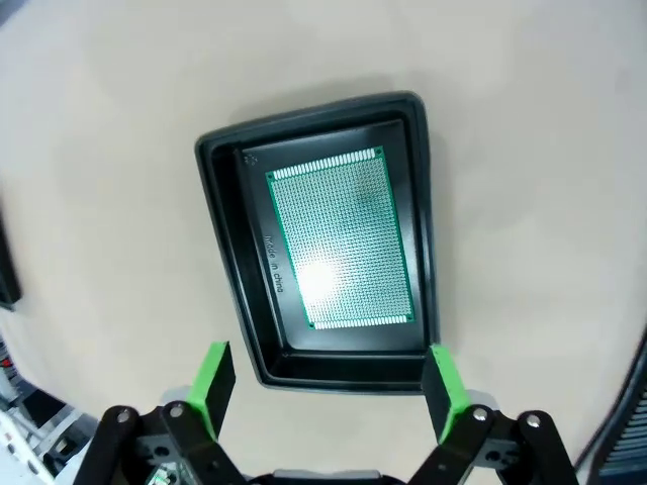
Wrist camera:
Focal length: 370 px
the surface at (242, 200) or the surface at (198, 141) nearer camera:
surface at (198, 141)
